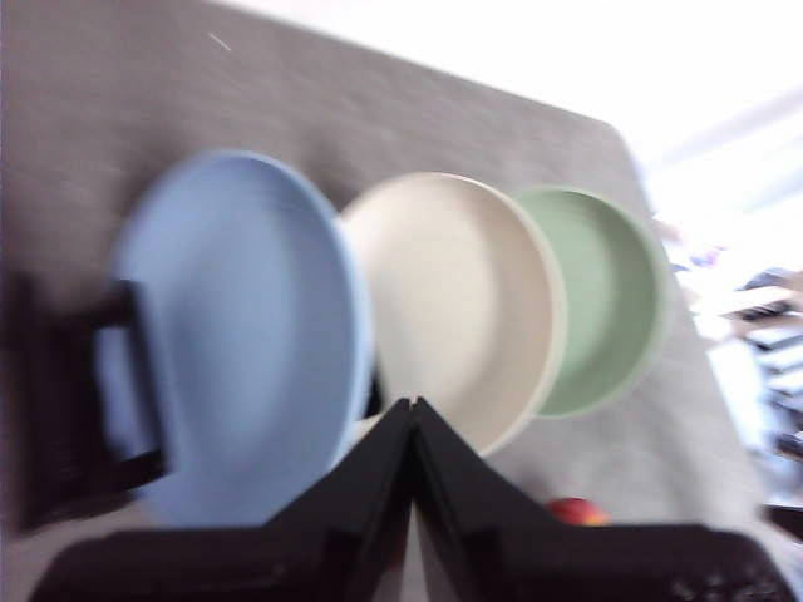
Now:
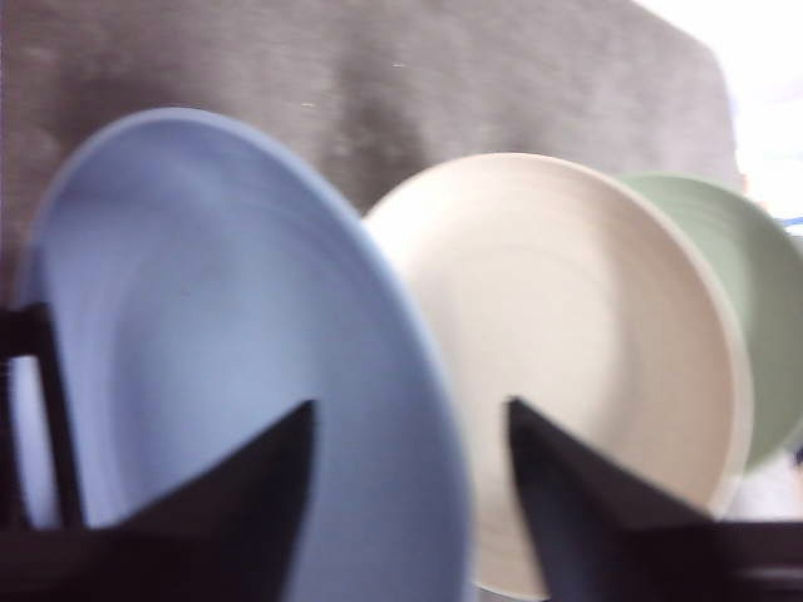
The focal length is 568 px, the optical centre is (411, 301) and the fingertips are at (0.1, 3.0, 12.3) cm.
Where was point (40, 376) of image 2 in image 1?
[130, 338]
